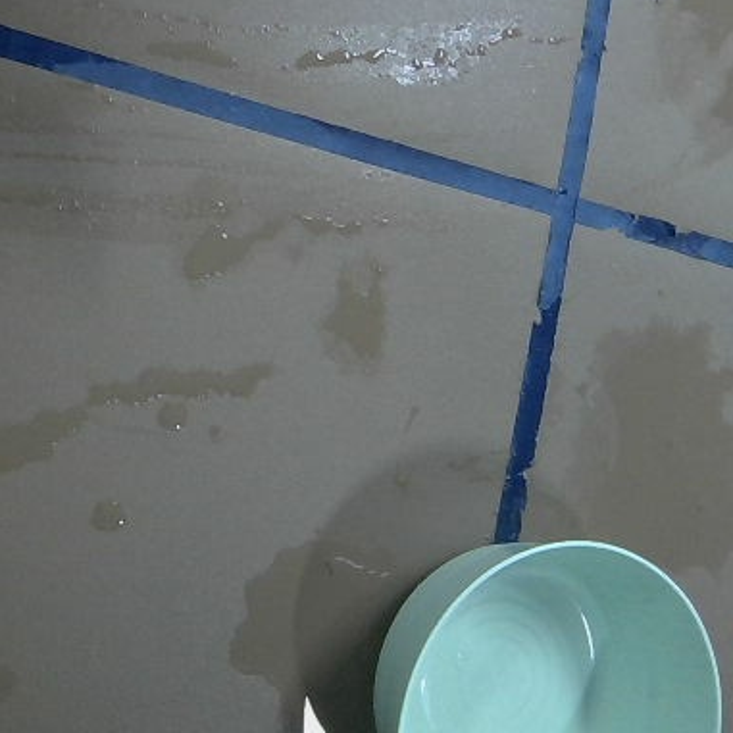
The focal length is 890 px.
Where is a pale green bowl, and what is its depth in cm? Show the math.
Position in the image: (570, 635)
Edges: (387, 636), (707, 636)
Size in pixels = 707 - 387 = 320 px
Real size ≈ 10.7 cm
Depth = focal length * real size / size in pixels = 890 * 10.7 / 320 = 29.8 cm
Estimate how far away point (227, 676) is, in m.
0.30
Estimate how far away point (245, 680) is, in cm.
29.8
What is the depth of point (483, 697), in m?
0.32
